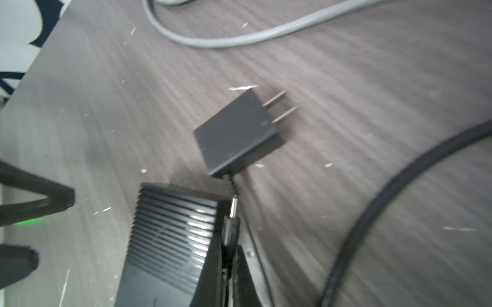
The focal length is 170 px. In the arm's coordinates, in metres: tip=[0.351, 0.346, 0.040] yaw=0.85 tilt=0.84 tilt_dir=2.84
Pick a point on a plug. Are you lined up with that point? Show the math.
Plug: at (231, 228)
Going straight down, the gripper lands at: (233, 253)
Gap right in the image ≈ 0.007 m
Gap up in the image ≈ 0.014 m
Image right, in the arm's axes = (cos(yaw), sin(yaw)) = (cos(0.85), sin(0.85)) = (0.660, 0.751)
Image up, in the arm's axes = (-sin(yaw), cos(yaw)) = (-0.751, 0.660)
Move = gap right × image right + gap up × image up = 0.007 × (0.660, 0.751) + 0.014 × (-0.751, 0.660) = (-0.006, 0.014) m
Goal = tip + move = (0.351, 0.346) + (-0.006, 0.014) = (0.345, 0.360) m
Distance to move = √((-0.006)² + 0.014²) = 0.015 m
Lined up (within 0.02 m)? 0.015 < 0.02, so yes
